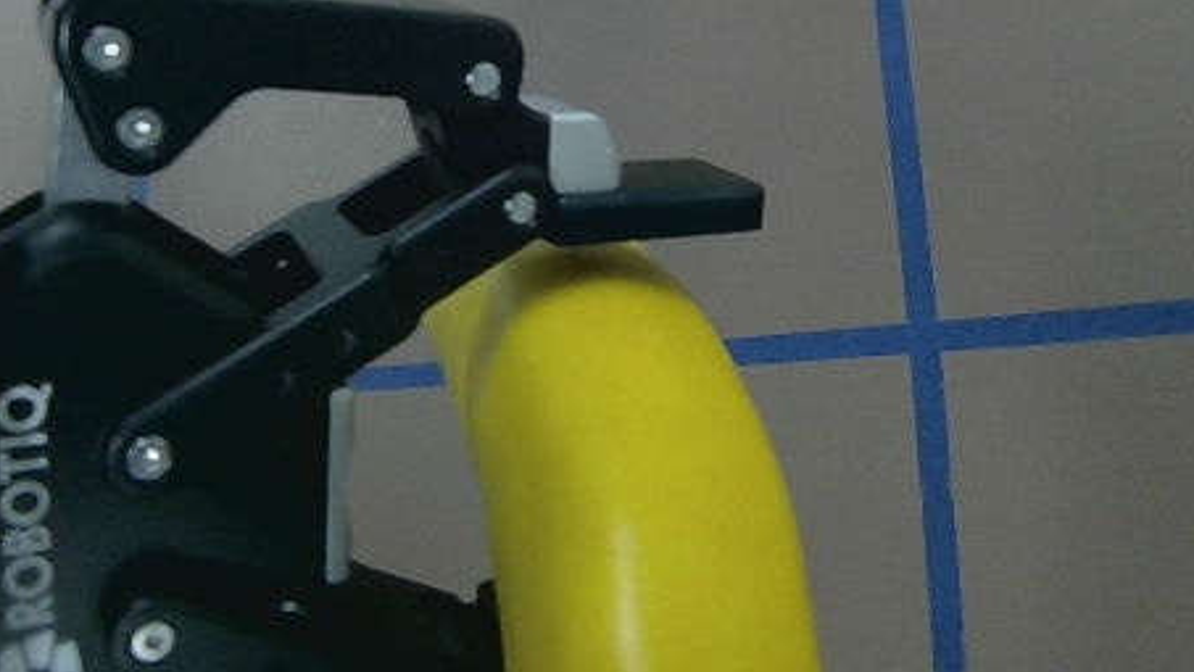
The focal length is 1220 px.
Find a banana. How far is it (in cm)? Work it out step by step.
Pixel: (644, 541)
Edges: (494, 551), (788, 503)
Size in the image = sqrt((788 - 494)^2 + (551 - 503)^2) = 298 px
Actual size ≈ 3.6 cm
Distance from the camera = focal length * actual size / size in the image = 1220 * 3.6 / 298 = 14.7 cm
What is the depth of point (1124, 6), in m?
0.386
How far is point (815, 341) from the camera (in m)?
0.414
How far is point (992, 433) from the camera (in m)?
0.376
